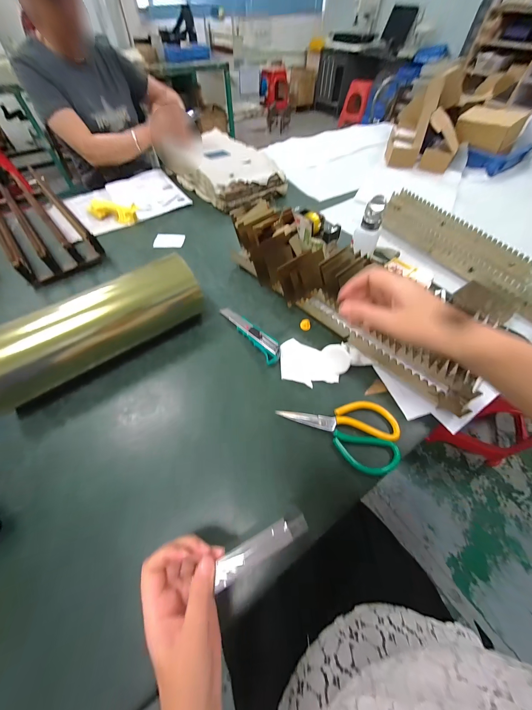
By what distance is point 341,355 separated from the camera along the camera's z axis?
1.391 ft

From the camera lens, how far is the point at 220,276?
0.59 m

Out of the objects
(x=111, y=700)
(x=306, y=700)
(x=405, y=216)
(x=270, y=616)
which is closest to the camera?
(x=111, y=700)

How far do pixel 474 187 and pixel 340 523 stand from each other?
118.2 cm

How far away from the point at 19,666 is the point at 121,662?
0.340ft

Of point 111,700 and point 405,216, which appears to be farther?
point 405,216

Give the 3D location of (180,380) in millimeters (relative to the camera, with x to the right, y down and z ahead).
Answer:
(-155, 46, 433)

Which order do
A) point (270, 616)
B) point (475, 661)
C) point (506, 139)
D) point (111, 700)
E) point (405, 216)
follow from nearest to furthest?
point (475, 661)
point (111, 700)
point (270, 616)
point (405, 216)
point (506, 139)

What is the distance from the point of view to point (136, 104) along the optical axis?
0.91 meters

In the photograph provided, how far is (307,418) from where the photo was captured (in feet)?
1.26

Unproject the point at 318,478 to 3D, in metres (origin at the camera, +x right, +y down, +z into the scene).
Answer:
(0.079, 0.184, 0.356)

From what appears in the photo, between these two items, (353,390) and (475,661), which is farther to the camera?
(353,390)

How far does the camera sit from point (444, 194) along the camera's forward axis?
2.552ft

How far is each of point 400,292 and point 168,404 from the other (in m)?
0.37

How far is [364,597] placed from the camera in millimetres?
365

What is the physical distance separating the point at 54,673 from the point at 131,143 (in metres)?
1.18

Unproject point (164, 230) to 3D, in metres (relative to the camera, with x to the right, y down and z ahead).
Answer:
(-0.295, -0.360, 0.693)

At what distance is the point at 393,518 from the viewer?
0.93 metres

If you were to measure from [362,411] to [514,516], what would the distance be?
1.08 meters

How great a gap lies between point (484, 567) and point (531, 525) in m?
0.26

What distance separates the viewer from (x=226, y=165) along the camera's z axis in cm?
74.7

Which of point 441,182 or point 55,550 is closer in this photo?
point 55,550

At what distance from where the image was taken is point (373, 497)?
95.8 cm
